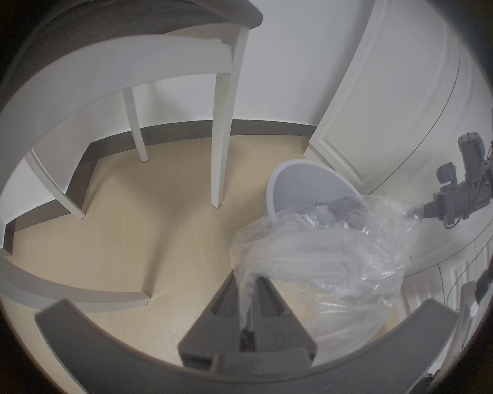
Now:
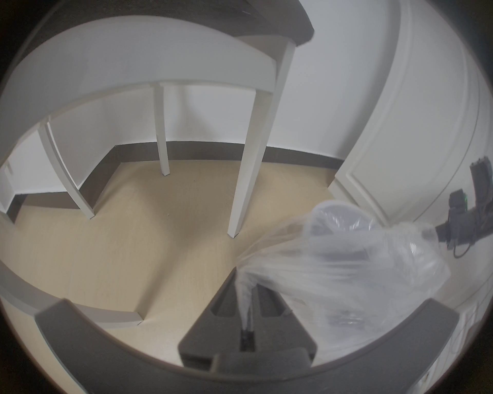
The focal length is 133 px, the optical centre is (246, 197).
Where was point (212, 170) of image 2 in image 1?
[189, 149]
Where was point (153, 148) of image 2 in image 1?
[128, 137]
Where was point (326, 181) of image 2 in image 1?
[301, 147]
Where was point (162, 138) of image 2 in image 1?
[136, 126]
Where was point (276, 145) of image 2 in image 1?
[249, 117]
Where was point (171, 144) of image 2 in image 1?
[145, 130]
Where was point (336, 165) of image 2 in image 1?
[310, 132]
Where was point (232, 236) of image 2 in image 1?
[216, 206]
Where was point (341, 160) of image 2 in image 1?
[314, 127]
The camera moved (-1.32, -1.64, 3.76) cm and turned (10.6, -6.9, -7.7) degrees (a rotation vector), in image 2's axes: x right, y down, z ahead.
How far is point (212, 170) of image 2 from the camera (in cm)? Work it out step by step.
In image 1: (189, 149)
Lens distortion: too large to triangulate
Depth ~ 56.5 cm
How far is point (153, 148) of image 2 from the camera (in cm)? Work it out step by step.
In image 1: (128, 137)
Lens distortion: too large to triangulate
Depth ~ 49.0 cm
